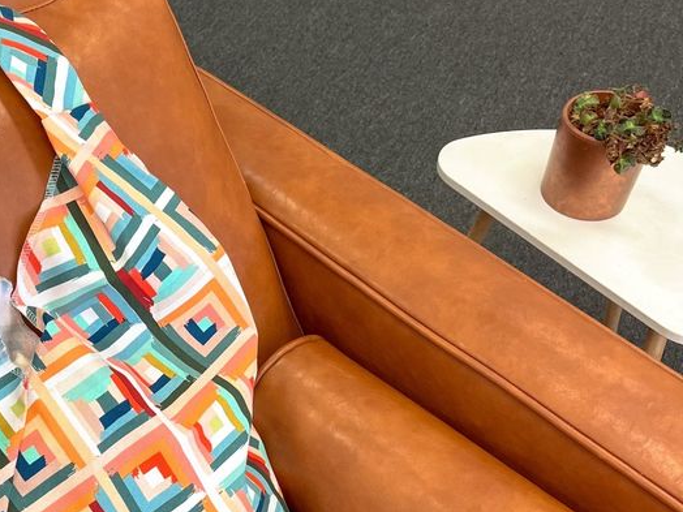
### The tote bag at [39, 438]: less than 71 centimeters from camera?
nope

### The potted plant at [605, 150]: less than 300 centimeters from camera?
yep

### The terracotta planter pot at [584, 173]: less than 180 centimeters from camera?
yep

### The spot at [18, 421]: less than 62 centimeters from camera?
nope

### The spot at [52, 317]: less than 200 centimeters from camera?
yep

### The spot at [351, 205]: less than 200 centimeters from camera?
yep

